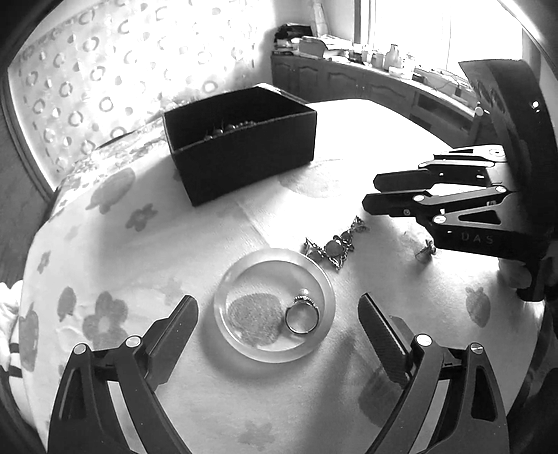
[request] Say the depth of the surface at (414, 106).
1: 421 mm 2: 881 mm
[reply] 2
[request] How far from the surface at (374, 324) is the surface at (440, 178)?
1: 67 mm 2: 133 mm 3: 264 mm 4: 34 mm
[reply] 2
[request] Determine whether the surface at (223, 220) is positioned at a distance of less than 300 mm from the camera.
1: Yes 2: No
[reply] 1
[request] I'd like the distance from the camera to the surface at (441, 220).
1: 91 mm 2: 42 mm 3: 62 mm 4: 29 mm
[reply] 1
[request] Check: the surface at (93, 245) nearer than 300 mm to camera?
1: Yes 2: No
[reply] 1
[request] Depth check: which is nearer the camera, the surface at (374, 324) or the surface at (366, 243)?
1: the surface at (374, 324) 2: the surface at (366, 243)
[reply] 1
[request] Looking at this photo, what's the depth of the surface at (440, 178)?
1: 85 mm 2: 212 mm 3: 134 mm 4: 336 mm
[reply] 3
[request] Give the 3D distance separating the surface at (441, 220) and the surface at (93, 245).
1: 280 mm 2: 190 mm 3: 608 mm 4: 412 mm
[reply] 1
